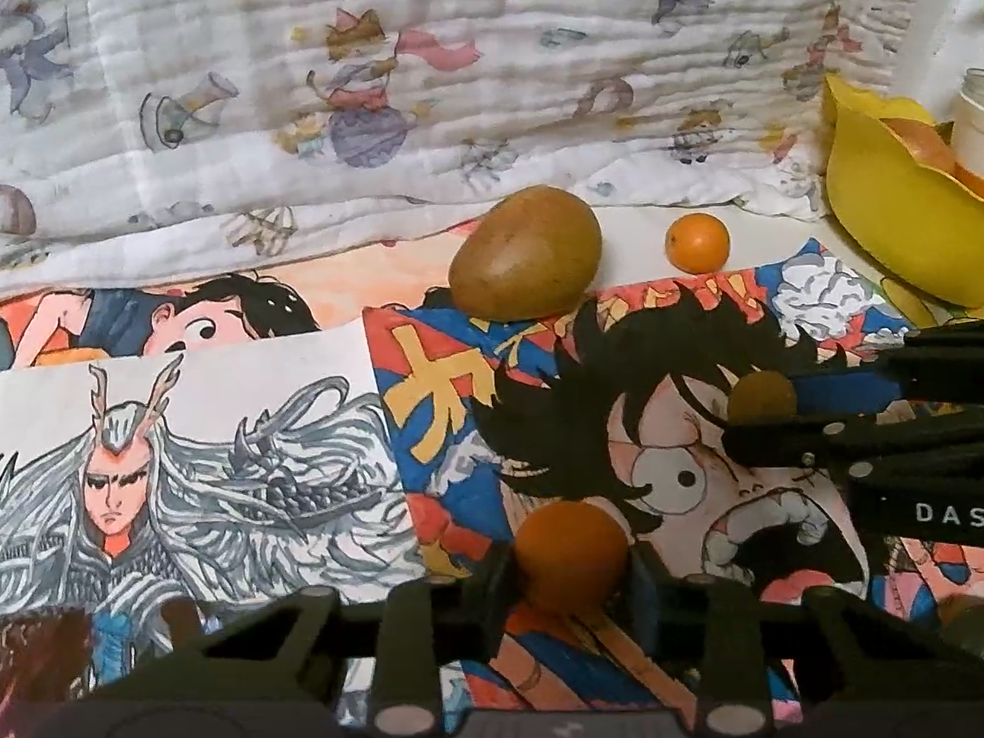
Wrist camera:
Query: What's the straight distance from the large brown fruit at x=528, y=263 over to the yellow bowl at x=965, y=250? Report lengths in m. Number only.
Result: 0.278
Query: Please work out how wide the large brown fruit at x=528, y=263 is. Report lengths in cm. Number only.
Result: 5.3
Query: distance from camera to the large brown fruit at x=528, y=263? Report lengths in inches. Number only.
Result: 8.5
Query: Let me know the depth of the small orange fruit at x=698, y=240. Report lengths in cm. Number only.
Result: 27.9
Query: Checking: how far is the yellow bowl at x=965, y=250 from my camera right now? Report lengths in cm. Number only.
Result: 28.2
